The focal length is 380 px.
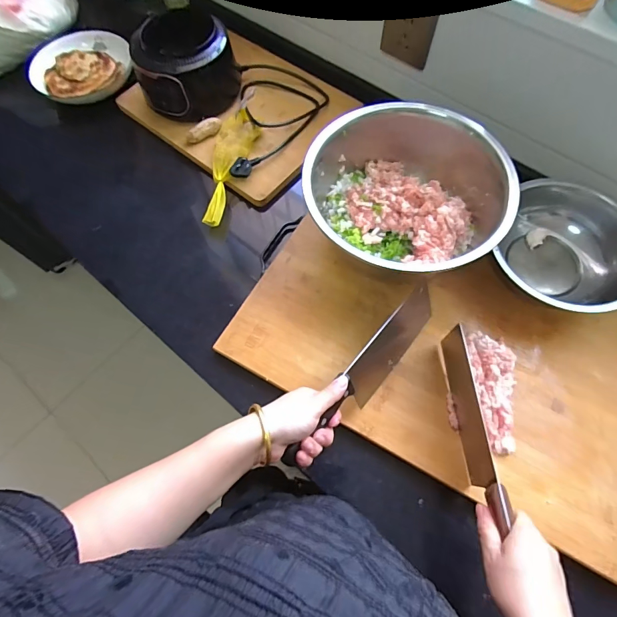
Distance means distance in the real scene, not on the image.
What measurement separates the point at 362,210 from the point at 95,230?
1.481 feet

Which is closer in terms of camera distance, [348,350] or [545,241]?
[348,350]

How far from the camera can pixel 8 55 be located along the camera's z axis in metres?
0.820

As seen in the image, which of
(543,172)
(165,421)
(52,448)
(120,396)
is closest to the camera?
(543,172)

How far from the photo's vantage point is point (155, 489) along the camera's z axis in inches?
12.53

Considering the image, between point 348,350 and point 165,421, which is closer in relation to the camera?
point 348,350

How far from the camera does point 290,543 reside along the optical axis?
222mm

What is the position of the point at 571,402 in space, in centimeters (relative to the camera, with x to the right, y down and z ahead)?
(33.8, 12.1, 48.5)

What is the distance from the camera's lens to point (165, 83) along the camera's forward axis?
63.1cm

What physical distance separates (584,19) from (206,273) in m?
0.613

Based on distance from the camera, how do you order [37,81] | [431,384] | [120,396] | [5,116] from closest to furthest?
[431,384] → [37,81] → [5,116] → [120,396]

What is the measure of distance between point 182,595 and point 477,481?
1.259ft

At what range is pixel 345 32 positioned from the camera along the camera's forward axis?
2.469ft

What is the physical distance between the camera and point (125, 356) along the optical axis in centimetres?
148.7

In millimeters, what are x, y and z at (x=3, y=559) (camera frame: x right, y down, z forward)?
(-172, 142, 213)

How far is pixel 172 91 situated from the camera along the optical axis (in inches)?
25.32

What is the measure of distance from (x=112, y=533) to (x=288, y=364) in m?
0.269

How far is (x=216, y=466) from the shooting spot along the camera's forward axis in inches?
13.26

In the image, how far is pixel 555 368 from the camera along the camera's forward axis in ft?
1.655

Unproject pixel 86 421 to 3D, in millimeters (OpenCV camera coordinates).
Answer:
(-843, 430, 1430)

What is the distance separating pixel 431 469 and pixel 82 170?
2.658 ft

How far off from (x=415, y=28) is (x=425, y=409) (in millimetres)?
571
